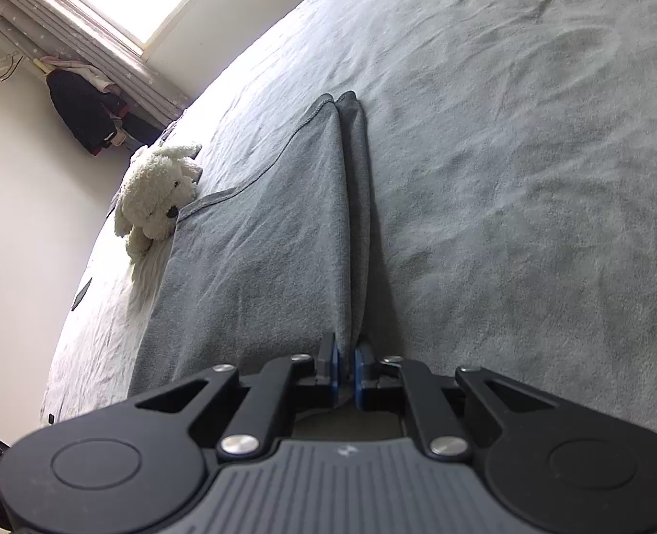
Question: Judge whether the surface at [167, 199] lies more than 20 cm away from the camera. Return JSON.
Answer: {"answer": true}

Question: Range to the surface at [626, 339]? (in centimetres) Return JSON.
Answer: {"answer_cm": 9.9}

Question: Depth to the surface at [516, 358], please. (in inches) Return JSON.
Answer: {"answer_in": 5.1}

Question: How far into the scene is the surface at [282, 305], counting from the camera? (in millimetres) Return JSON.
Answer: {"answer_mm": 197}

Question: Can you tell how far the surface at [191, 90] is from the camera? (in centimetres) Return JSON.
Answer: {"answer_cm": 229.8}

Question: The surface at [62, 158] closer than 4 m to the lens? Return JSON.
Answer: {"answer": true}

